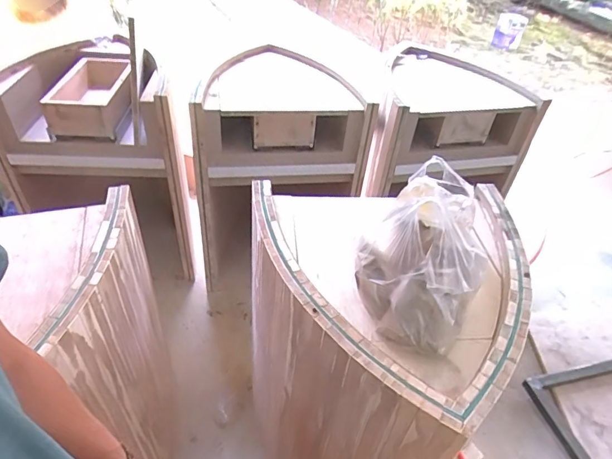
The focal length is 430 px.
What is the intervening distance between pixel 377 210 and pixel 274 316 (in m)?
0.390

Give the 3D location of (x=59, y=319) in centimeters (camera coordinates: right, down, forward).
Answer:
(-40.4, 14.8, 70.9)

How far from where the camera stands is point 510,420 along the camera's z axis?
1.628 metres

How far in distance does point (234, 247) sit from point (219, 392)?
0.592 metres

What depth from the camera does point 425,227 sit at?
827mm

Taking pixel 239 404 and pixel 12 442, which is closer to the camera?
pixel 12 442

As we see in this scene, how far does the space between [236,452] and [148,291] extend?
2.372ft

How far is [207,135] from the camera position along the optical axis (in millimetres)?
1601

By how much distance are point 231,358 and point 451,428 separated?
1366 millimetres

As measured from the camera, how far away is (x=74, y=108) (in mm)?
1593

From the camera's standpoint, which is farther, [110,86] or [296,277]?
[110,86]

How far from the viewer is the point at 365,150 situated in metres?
1.824

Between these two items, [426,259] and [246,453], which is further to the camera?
[246,453]

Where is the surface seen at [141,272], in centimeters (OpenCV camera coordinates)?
(-39.3, 10.2, 103.2)

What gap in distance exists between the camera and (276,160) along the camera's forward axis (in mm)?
1670

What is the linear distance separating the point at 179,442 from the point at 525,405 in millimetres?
1295

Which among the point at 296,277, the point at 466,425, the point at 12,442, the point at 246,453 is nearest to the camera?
the point at 12,442

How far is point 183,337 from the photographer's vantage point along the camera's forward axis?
6.074ft

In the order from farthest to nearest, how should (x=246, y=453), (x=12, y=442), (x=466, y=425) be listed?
(x=246, y=453), (x=466, y=425), (x=12, y=442)

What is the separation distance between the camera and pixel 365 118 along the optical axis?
65.21 inches

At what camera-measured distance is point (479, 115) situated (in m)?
1.506

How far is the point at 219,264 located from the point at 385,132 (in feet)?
3.051

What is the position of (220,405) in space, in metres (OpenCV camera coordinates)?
(-0.312, 0.643, 1.576)
